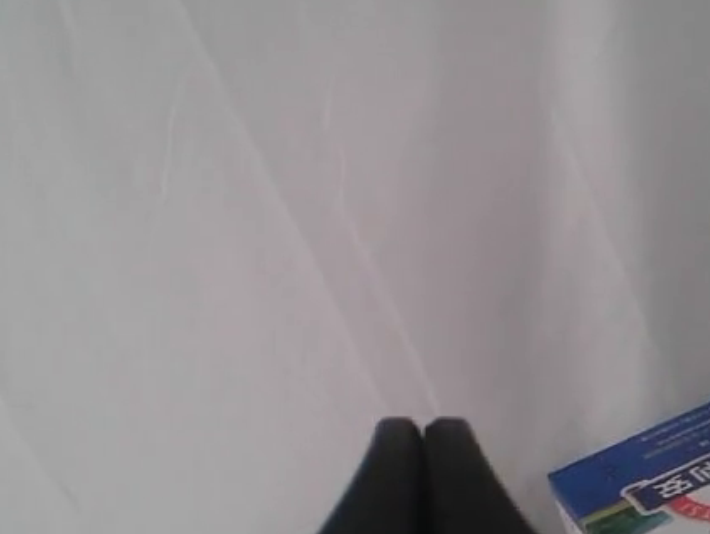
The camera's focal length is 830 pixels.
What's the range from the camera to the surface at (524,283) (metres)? 0.492 metres.
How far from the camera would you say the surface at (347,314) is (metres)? 0.487 metres.
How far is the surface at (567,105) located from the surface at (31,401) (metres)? 0.349 metres.
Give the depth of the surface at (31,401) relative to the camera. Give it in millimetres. 489 millimetres.
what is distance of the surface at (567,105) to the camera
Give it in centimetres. 46.4 centimetres.
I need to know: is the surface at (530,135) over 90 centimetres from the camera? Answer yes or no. No.
